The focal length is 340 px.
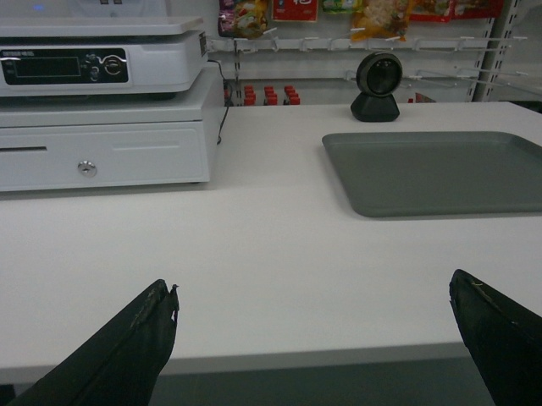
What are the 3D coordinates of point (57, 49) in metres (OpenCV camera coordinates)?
(-0.237, -0.173, 0.368)

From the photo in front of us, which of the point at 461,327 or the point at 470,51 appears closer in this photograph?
the point at 461,327

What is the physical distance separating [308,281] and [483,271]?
0.549 ft

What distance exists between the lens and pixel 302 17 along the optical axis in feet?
3.68

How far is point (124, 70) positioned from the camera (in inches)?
15.12

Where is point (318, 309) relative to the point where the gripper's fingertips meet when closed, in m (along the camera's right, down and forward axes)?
(0.025, 0.060, 0.180)

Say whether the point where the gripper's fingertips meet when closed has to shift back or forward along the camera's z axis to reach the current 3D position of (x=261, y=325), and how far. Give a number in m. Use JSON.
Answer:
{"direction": "forward", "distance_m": 0.167}

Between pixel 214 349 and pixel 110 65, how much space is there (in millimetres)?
327

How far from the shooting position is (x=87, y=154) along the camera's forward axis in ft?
1.38

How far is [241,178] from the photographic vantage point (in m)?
0.50

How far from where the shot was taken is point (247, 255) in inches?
13.44

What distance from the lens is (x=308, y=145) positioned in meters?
0.61

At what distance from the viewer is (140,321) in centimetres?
8.0

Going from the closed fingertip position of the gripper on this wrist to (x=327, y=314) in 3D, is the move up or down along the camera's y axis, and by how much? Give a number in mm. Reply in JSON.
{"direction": "down", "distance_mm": 62}

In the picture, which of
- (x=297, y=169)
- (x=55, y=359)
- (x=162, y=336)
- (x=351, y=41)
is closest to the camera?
(x=162, y=336)

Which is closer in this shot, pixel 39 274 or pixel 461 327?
pixel 461 327

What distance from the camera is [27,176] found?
427mm

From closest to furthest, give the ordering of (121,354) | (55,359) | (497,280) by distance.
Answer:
(121,354) < (55,359) < (497,280)

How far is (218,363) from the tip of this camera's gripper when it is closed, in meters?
0.18

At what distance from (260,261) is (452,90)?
129.2 cm

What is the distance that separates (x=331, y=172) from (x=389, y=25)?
0.88 m

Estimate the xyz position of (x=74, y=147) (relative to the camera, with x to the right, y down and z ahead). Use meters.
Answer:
(-0.247, -0.076, 0.415)

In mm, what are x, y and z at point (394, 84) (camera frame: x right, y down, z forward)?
(244, -262, 709)

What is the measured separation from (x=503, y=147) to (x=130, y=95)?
60.5cm

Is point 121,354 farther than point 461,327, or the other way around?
point 461,327

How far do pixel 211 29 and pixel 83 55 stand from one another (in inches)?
36.57

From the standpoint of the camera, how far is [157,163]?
1.422 feet
